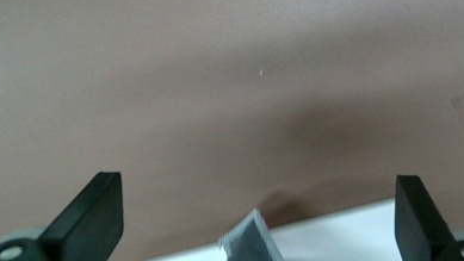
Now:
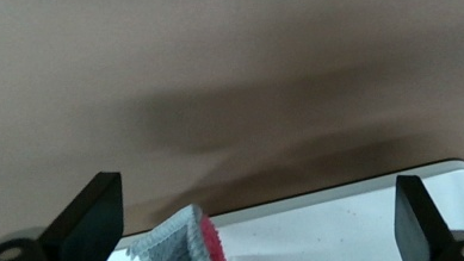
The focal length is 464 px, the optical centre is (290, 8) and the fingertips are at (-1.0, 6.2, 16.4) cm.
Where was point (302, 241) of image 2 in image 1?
[316, 249]
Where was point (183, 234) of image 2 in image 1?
[250, 229]
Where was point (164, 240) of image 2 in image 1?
[237, 235]
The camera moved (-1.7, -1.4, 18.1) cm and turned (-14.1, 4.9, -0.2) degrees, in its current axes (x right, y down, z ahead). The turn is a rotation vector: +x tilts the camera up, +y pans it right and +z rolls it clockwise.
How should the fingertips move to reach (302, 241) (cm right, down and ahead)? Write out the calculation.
Same point in image 1: (316, 249)
Lens distortion: small
With the camera's turn undone = (316, 249) rotated by (14.1, -4.9, 0.2) degrees = (275, 118)
Disparity in y = 118 - 241 = -123 px
Pixels from centre = 118 - 8 = 110 px
Depth = (focal length * move down - pixels from centre * move ahead) / disparity = (464 * (-1.4) - 110 * 18.1) / (-123) = (-649.6 - 1991) / (-123) = -2640.6 / (-123) = 21.5 cm
Right of the camera = (x - centre x) * depth / focal length = (302 - 290) * 21.5 / 464 = 0.6 cm
Down from the camera = (y - centre y) * depth / focal length = (241 - 8) * 21.5 / 464 = 10.8 cm
Offset = (right, down, depth) - fingertips = (0.6, 10.8, 21.5) - (-1.0, 6.2, 16.4) = (1.6, 4.6, 5.1) cm
Between the fingers? no
